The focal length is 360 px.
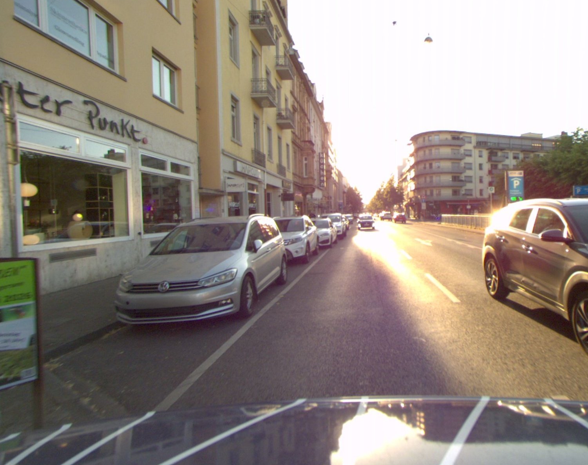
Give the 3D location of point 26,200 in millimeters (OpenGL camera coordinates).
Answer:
(-5101, 660, -8218)

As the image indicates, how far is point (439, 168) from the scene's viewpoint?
67.6m

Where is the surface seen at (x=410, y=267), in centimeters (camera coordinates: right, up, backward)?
(355, -108, -1037)

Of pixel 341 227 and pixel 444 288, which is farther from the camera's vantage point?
pixel 341 227

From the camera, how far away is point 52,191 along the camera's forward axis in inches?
606

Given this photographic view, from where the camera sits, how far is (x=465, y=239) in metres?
19.7

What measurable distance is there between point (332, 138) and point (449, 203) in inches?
1112

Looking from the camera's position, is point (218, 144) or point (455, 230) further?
point (455, 230)

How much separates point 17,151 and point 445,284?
8.90 m

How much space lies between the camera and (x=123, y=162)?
10634mm

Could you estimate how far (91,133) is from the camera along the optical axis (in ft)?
31.1

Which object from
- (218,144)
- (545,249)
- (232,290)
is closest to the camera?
(545,249)

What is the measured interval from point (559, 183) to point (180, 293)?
38.8 meters

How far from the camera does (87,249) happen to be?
9425 millimetres

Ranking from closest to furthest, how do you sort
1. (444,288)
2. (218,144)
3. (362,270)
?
(444,288)
(362,270)
(218,144)

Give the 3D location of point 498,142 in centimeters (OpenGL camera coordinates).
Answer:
(4532, 1985, -7113)

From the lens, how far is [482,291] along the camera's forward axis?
607cm

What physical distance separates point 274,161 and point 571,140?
46.3m

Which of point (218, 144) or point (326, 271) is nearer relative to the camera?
point (326, 271)

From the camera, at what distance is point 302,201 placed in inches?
1544

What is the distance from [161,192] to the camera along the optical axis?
14606mm

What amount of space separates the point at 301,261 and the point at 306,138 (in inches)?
1195

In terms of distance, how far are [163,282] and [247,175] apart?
14.9 metres
